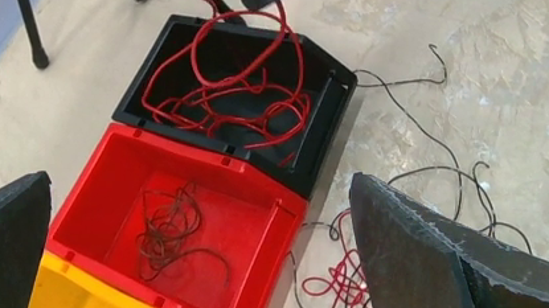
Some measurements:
- Looking across the image horizontally, which side of the black bin at (232, 46) are the gripper fingers on?
= left
- Would the fingertips end up short of the black bin at (232, 46) if the gripper moved forward exactly 20 in? True or false?
= False.
